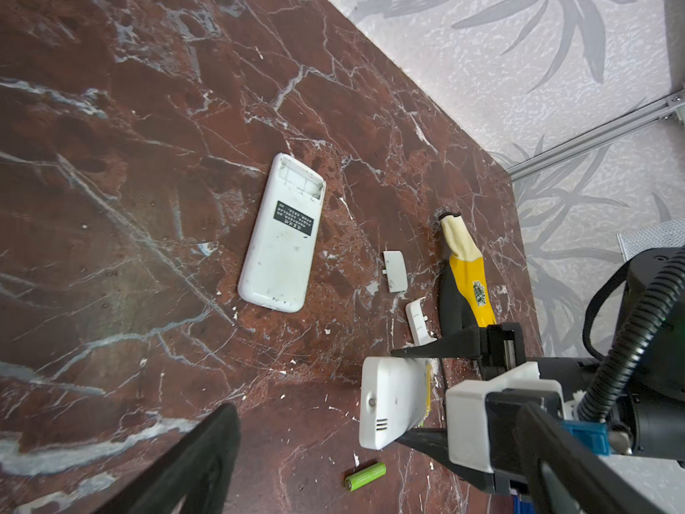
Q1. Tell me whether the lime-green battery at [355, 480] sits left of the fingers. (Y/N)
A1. Y.

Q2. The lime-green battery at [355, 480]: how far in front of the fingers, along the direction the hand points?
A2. In the pointing direction, the distance still to close between the jaws and the lime-green battery at [355, 480] is 3.2 inches.

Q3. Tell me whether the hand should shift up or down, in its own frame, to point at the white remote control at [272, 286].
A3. In the end effector's frame, pointing straight at the white remote control at [272, 286] requires the gripper to move down.

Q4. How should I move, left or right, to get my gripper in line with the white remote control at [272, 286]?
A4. The lateral correction needed for the white remote control at [272, 286] is to the left.

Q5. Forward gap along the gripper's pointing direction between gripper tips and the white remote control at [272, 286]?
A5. The remaining forward travel before the fingers are even with the white remote control at [272, 286] is 5.3 inches.

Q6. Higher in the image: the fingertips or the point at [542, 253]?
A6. The point at [542, 253] is higher in the image.

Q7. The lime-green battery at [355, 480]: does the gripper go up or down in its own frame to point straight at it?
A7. To aim directly at the lime-green battery at [355, 480], the end effector must shift, in its own frame, down.

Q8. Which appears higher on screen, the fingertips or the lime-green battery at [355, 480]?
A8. The fingertips are higher in the photo.

